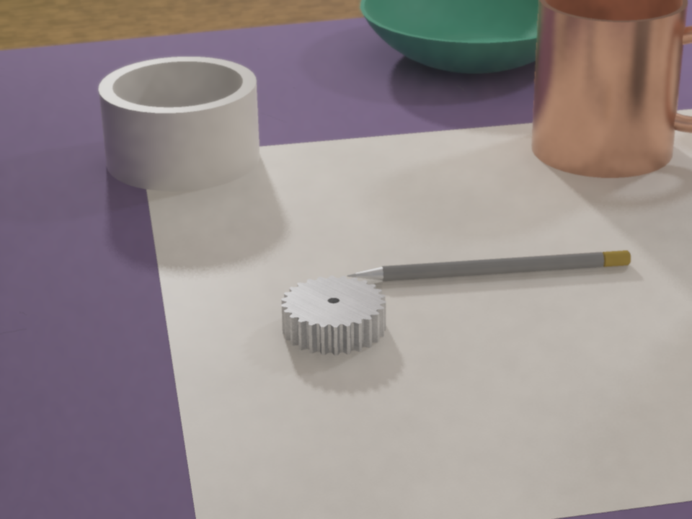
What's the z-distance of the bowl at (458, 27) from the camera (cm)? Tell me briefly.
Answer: 104.7 cm.
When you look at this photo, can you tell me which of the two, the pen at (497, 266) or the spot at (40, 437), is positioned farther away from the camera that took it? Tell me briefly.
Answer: It would be the pen at (497, 266).
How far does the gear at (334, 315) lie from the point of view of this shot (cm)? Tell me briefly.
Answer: Looks like 65.8 cm.
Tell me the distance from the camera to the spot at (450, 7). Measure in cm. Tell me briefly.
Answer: Estimated at 105.6 cm.
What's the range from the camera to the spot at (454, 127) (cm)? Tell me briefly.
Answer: Depth: 89.3 cm.
